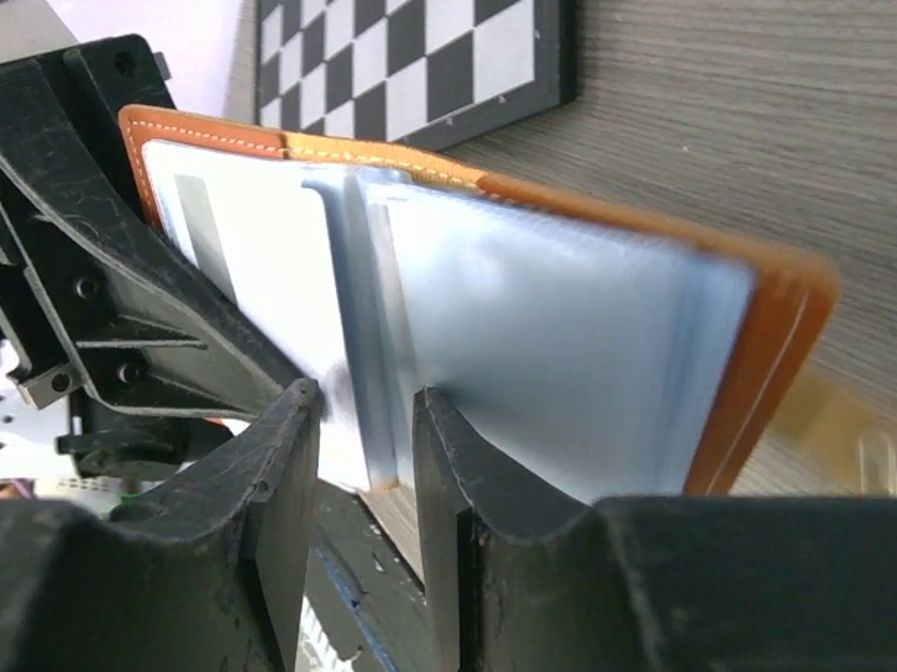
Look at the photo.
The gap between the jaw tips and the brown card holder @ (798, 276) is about 9.0 centimeters.
